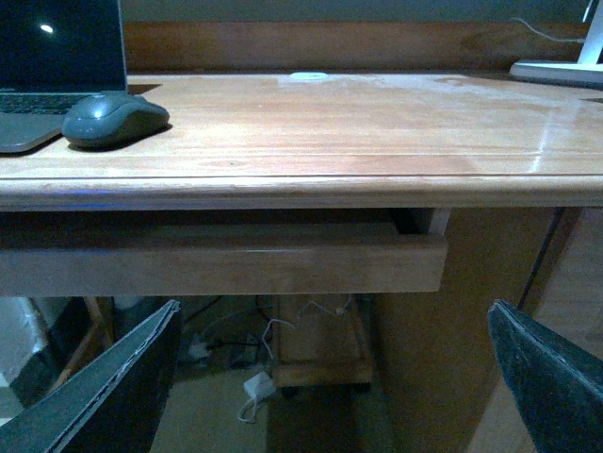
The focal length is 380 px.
[request] By how much, and which way, is the dark grey mouse off to the side of the gripper?
(A) left 166 mm
(B) right 166 mm
[reply] (A)
[request] Is the gripper going to be short of the dark grey mouse even after moving 320 mm in the direction it points?
(A) Yes
(B) No
[reply] (B)
